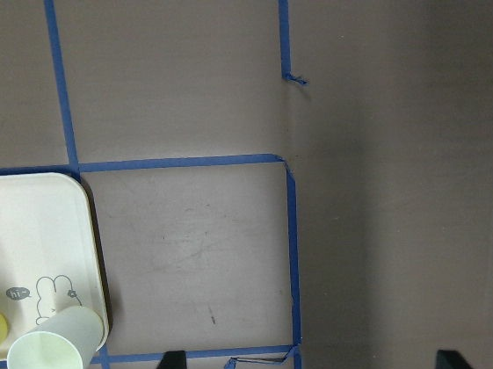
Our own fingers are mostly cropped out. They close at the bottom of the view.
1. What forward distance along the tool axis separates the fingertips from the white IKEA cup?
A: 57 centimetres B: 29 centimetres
B
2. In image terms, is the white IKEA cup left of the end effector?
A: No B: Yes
B
